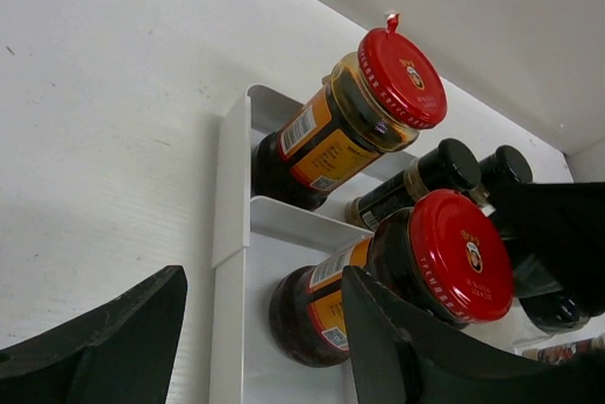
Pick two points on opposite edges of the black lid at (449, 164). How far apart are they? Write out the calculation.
True size ≈ 4.4 cm
Endpoints: (418, 164), (478, 164)
Size in pixels = 478 − 418 = 60 px
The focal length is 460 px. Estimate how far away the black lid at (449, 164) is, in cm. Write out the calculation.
Depth = focal length × true size ÷ size in pixels = 460 × 4.4 ÷ 60 = 33.7 cm
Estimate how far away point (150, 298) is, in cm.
11.5
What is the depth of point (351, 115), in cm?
25.9
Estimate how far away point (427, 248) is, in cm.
19.7
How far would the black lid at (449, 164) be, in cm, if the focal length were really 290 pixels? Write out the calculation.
Depth = focal length × true size ÷ size in pixels = 290 × 4.4 ÷ 60 = 21.3 cm
